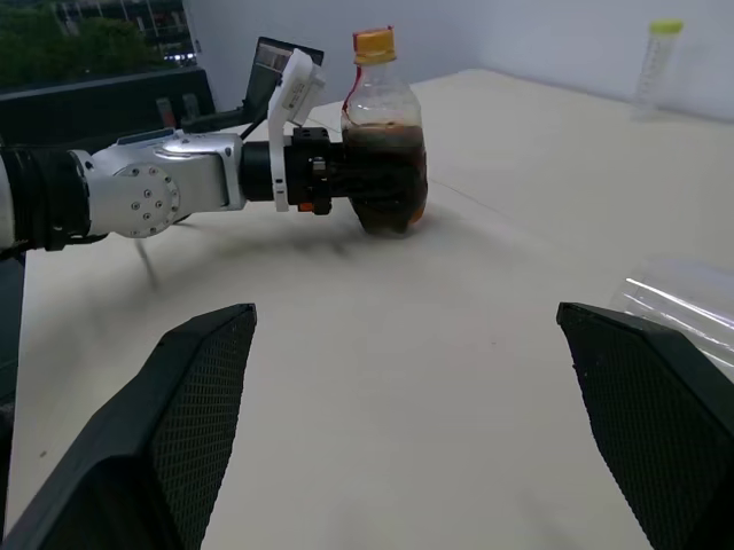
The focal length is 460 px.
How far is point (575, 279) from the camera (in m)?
0.34
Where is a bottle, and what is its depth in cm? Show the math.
Position in the image: (381, 109)
Endpoints: (342, 135), (421, 127)
Size in pixels = √((421 - 342)² + (135 - 127)²) = 79 px
True size ≈ 6.5 cm
Distance from the camera = focal length · true size / size in pixels = 460 · 6.5 / 79 = 37.8 cm
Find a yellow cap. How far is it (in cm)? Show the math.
Position in the image: (375, 42)
Endpoints: (354, 48), (393, 44)
Size in pixels = √((393 - 354)² + (48 - 44)²) = 39 px
True size ≈ 3.0 cm
Distance from the camera = focal length · true size / size in pixels = 460 · 3.0 / 39 = 35.4 cm
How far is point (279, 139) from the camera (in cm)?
35.6
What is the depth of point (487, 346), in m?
0.29
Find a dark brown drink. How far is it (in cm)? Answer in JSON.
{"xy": [385, 143], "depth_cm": 37.0}
